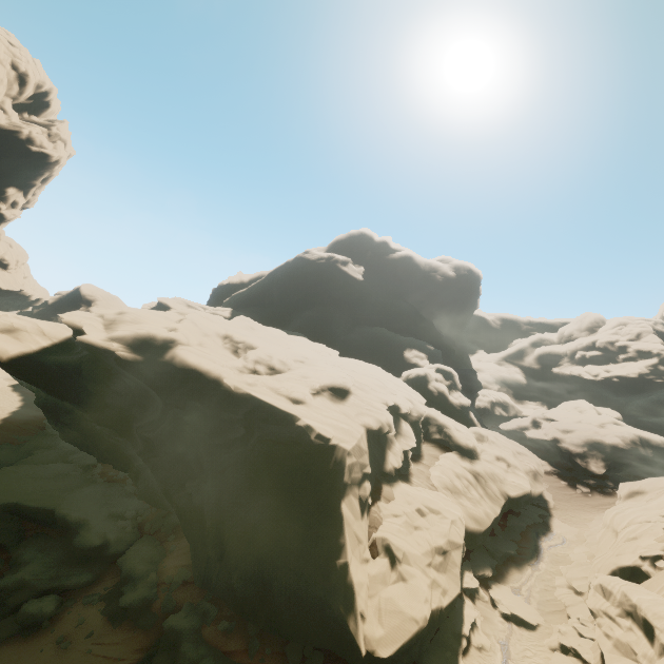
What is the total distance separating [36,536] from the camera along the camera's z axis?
919 inches

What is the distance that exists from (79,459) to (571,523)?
44.9 meters

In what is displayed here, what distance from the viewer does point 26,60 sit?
157 feet

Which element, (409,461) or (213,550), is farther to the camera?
(409,461)

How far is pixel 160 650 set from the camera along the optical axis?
1429cm

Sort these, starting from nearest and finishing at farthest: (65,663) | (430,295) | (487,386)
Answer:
(65,663) < (430,295) < (487,386)

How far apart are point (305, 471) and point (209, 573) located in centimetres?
612

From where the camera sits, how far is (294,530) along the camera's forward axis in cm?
1538

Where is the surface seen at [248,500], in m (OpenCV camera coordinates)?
(-4.09, 8.20, 16.43)

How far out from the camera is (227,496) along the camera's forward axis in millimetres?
16957

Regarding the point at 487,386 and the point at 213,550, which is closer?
the point at 213,550

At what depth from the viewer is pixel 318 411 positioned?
21.0m

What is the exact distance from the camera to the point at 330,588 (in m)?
14.3

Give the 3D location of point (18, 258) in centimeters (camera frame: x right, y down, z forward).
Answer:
(-6044, -1411, 6504)

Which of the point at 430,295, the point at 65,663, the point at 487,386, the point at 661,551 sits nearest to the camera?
the point at 65,663

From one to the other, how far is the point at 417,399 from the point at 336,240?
1868 inches

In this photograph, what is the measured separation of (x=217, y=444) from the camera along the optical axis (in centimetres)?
1946

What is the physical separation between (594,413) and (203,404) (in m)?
50.7

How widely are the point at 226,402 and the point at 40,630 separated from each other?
548 inches

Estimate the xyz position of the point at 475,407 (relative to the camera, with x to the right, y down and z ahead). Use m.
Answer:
(25.80, 13.52, 60.46)

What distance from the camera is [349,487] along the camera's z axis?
57.8 feet

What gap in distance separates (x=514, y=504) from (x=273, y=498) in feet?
71.2

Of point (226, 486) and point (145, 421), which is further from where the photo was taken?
point (145, 421)
